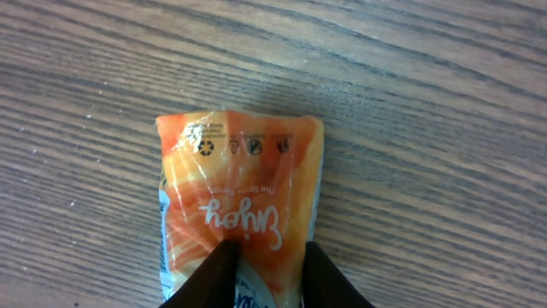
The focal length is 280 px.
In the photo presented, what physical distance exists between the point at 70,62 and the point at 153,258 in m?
0.09

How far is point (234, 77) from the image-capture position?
0.343 feet

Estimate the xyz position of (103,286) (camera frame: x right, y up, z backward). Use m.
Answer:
(-0.071, -0.056, -0.116)

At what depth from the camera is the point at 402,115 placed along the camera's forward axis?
0.332 feet

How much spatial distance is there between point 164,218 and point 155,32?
70 millimetres

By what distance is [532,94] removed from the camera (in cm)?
9.7

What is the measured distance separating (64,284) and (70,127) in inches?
2.66

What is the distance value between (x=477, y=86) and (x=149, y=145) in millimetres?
124

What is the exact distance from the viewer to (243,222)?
8.6 centimetres

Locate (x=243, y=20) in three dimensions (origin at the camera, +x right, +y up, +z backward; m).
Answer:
(-0.010, 0.049, -0.102)

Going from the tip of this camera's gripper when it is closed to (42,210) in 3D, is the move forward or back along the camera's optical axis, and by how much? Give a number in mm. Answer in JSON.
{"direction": "forward", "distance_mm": 21}

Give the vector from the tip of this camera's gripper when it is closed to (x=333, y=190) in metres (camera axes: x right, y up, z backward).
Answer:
(0.024, 0.021, -0.011)

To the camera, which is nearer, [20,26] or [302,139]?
[302,139]

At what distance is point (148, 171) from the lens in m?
0.11

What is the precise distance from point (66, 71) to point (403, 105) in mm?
131

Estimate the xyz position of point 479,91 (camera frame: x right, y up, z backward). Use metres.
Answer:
(0.075, 0.022, -0.099)

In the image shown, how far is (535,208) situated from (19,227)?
0.20 metres

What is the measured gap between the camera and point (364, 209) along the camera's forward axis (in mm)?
105

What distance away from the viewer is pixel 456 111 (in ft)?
0.33

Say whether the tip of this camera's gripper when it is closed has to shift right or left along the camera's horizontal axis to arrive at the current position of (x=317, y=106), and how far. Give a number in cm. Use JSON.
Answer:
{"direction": "right", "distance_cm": 1.7}

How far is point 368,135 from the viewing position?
0.337 feet

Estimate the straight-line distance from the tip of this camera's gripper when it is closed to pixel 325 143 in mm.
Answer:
45

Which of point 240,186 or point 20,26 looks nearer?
point 240,186

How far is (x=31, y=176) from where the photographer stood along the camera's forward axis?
114 millimetres
